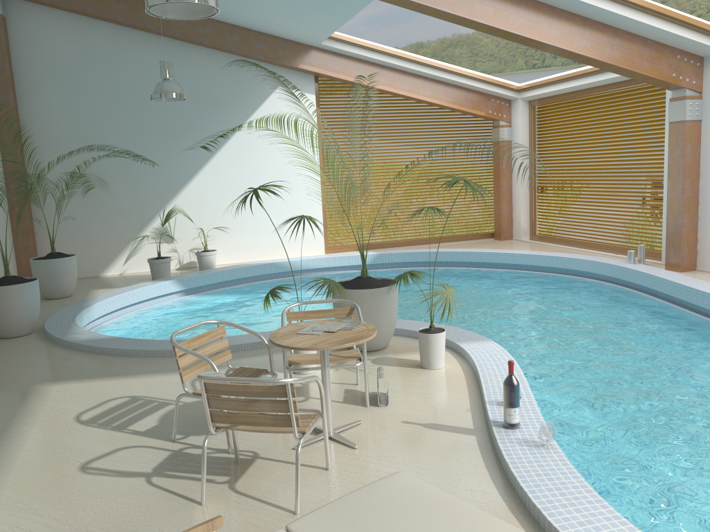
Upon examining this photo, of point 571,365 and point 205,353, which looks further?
point 571,365

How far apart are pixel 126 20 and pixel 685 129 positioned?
9.30m

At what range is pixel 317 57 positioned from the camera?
39.3 ft

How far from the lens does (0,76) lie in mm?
10382

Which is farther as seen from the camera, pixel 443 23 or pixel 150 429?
pixel 443 23

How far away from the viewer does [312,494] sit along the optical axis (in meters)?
3.39

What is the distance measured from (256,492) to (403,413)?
53.4 inches

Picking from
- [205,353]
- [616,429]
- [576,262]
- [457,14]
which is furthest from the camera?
[576,262]

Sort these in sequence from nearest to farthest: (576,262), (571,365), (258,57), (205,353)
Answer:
(205,353) < (571,365) < (576,262) < (258,57)

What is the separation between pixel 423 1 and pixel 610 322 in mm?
4490

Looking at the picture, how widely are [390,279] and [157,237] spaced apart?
6990 mm

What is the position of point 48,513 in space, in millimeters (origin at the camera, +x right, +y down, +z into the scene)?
(-1661, 1345, 3337)

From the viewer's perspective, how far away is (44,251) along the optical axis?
442 inches

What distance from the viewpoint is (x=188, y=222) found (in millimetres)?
11948

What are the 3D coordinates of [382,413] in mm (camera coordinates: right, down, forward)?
(199, 1070, 4463)

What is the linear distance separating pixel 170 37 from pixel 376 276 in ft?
19.1

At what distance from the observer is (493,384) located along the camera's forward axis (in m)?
4.69

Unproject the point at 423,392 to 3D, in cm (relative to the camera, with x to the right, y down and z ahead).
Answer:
(54, 99, 483)

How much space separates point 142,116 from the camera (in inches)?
450

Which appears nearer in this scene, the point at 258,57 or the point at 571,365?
the point at 571,365

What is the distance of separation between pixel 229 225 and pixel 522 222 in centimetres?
631

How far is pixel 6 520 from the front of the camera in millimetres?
3290

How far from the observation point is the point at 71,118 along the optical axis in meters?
11.1
